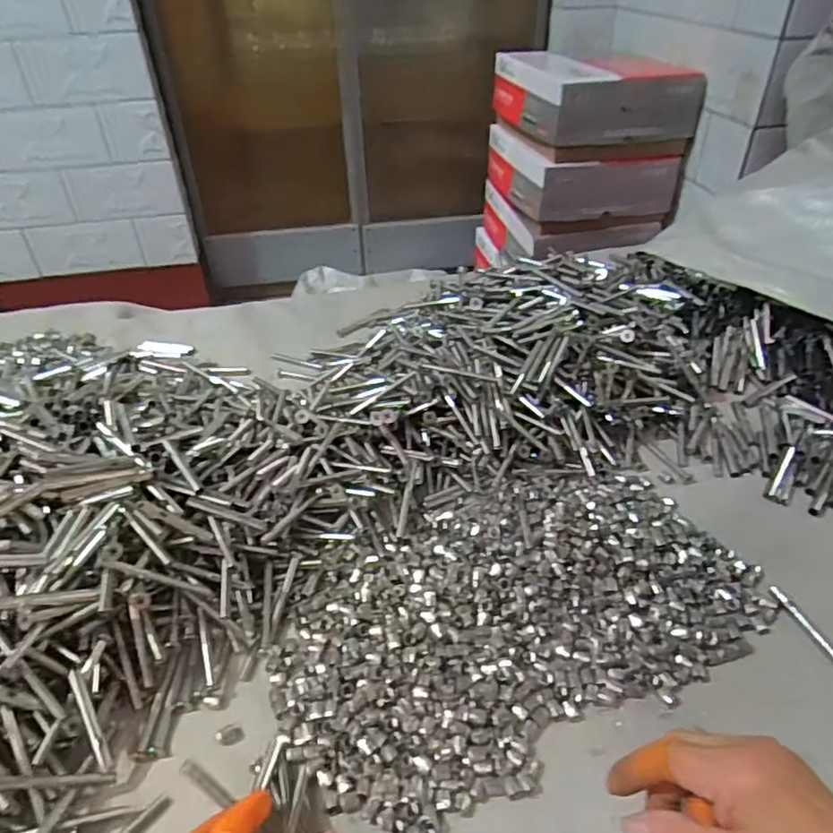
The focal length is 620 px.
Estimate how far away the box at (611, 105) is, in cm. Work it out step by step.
Endpoints: (492, 97), (702, 110)
Real size ≈ 44.8 cm
Size in the image = √((702 − 492)² + (110 − 97)²) = 210 px
Depth = focal length × real size ÷ size in the image = 620 × 44.8 ÷ 210 = 132.3 cm
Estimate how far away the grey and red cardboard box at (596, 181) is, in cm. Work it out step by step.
Endpoints: (487, 167), (671, 202)
Real size ≈ 42.4 cm
Size in the image = √((671 − 487)² + (202 − 167)²) = 187 px
Depth = focal length × real size ÷ size in the image = 620 × 42.4 ÷ 187 = 140.6 cm
